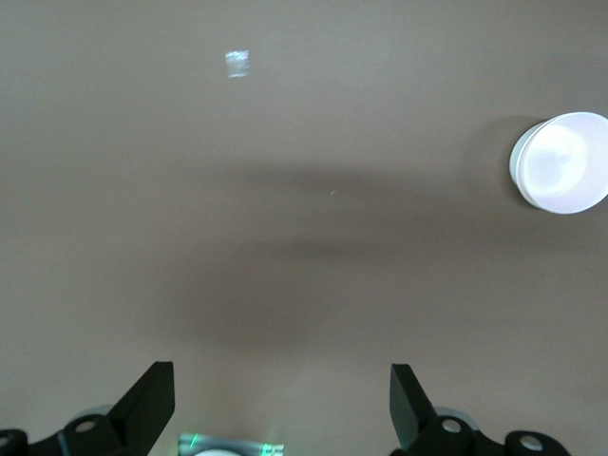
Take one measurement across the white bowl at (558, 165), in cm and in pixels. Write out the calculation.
Real size ~ 12.0 cm
Opposite edges: (558, 116), (558, 213)
Size in pixels = 213 - 116 = 97 px
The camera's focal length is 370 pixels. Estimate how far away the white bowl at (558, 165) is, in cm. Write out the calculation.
Depth = focal length * real size / size in pixels = 370 * 12.0 / 97 = 45.8 cm
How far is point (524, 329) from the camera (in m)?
0.575
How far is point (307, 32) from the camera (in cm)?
45.2
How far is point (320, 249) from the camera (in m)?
0.548
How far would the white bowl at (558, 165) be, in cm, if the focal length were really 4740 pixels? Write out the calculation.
Depth = focal length * real size / size in pixels = 4740 * 12.0 / 97 = 586.4 cm
